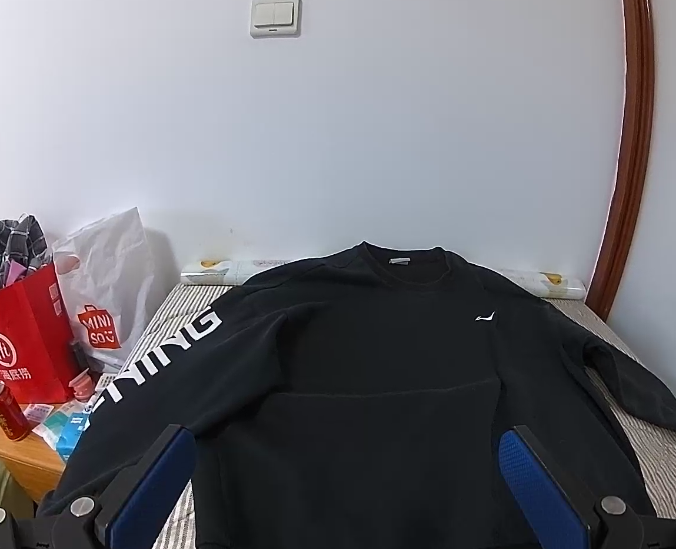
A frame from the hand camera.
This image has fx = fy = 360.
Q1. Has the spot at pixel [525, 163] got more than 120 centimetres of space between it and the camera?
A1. No.

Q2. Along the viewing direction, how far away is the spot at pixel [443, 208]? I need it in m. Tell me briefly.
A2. The distance from the camera to the spot at pixel [443, 208] is 0.688 metres.

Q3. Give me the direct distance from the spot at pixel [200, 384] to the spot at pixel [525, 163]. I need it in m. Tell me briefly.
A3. The distance from the spot at pixel [200, 384] to the spot at pixel [525, 163] is 0.713 metres.

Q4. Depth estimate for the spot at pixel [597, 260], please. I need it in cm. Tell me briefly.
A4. The depth of the spot at pixel [597, 260] is 74.1 centimetres.

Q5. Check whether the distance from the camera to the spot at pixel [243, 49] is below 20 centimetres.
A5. No.

